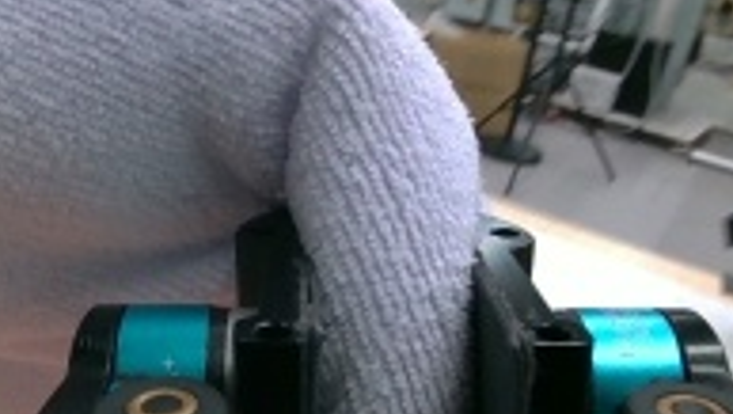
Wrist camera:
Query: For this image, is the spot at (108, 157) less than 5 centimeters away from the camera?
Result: nope
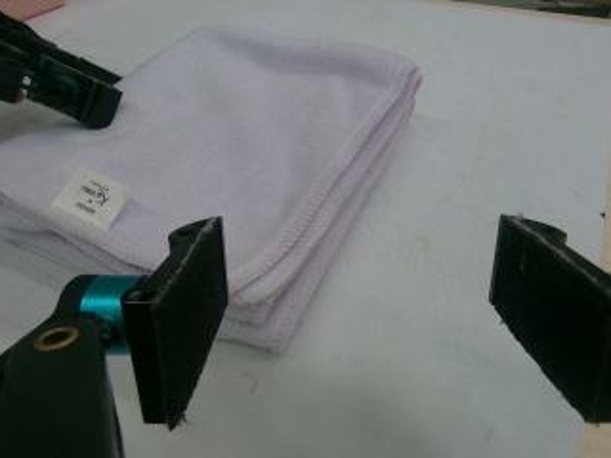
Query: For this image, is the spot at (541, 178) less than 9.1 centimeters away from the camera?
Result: nope
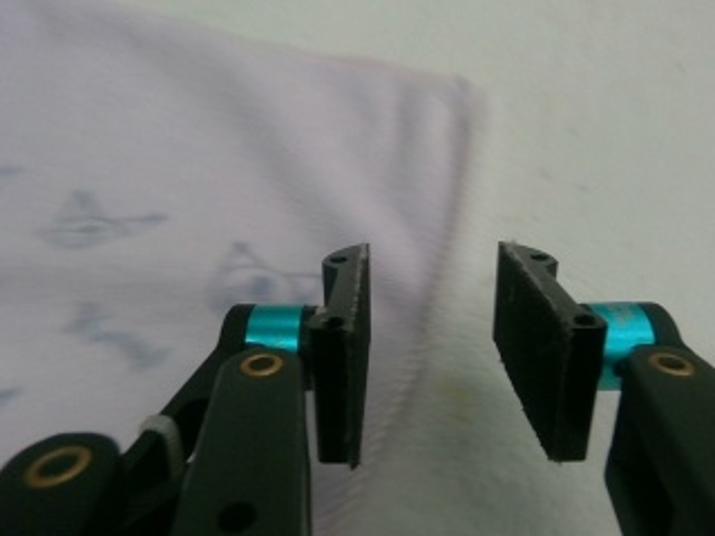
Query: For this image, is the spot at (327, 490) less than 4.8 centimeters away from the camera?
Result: nope
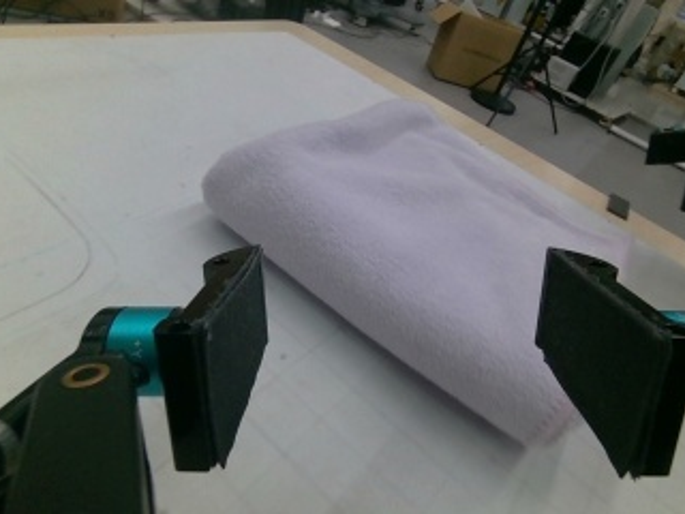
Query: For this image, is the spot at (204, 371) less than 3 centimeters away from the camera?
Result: nope
